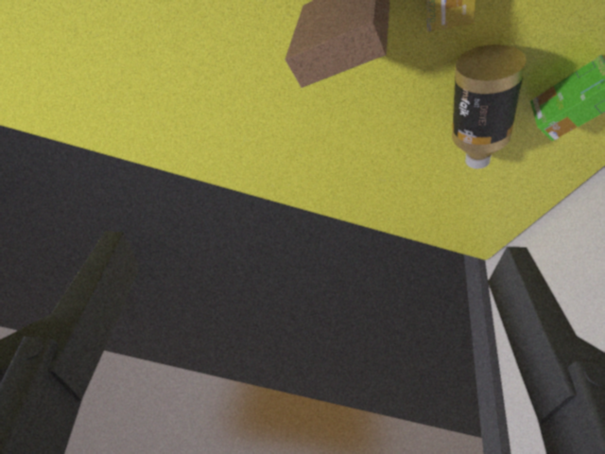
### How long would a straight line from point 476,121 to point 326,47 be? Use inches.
7.8

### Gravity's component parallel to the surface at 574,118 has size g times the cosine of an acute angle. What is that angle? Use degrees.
90

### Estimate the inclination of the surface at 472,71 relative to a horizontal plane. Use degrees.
90

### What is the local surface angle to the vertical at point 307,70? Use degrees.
90

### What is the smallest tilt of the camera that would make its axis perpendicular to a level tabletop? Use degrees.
54

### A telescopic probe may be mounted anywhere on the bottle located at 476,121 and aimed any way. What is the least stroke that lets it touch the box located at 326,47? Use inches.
3.7

